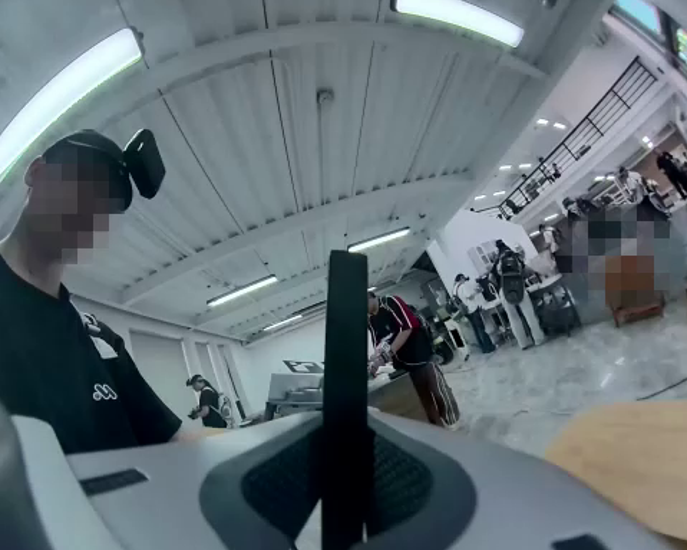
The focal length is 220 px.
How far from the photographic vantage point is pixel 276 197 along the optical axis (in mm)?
2239

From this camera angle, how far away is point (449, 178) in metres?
3.03

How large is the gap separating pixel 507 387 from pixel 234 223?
3480mm

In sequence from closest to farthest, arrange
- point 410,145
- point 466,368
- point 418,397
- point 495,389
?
point 418,397
point 495,389
point 410,145
point 466,368

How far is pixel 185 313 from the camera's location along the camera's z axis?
11.026 ft

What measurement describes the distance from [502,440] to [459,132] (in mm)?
3190

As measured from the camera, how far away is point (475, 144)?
255.6cm

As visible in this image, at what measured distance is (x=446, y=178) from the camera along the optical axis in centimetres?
301.7

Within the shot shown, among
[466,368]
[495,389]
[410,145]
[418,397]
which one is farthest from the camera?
[466,368]

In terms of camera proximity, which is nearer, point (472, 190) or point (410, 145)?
point (410, 145)

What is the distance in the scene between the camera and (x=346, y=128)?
71.92 inches

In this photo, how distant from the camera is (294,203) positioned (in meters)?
2.44

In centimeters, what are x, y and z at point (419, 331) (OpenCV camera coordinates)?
(70.6, 50.5, 188.8)

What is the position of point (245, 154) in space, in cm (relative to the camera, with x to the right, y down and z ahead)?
(-80.0, -102.3, 164.9)

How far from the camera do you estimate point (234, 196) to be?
1.97 m

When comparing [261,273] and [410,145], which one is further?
[261,273]

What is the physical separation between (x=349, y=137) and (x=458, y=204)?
2.61m

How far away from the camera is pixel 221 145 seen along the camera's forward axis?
1.48m

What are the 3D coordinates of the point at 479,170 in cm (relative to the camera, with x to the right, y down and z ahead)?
(207.4, -167.9, 294.5)

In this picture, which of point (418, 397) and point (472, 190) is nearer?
point (418, 397)

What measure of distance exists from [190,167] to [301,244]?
190.4 cm

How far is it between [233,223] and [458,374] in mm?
3805

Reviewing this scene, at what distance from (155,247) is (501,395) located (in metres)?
3.96
